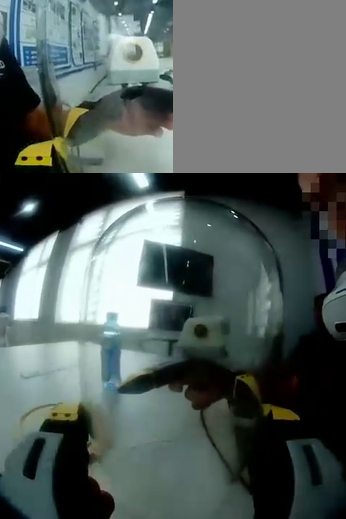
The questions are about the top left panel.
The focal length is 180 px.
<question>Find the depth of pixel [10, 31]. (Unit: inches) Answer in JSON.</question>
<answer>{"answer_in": 66.8}</answer>
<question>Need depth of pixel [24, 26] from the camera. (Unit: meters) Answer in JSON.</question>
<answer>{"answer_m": 1.929}</answer>
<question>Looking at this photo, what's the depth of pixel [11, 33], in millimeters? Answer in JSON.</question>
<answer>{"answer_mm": 1710}</answer>
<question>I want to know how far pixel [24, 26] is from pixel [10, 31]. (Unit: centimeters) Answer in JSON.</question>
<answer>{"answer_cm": 27.1}</answer>
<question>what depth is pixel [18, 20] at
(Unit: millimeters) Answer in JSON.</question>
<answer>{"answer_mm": 1802}</answer>
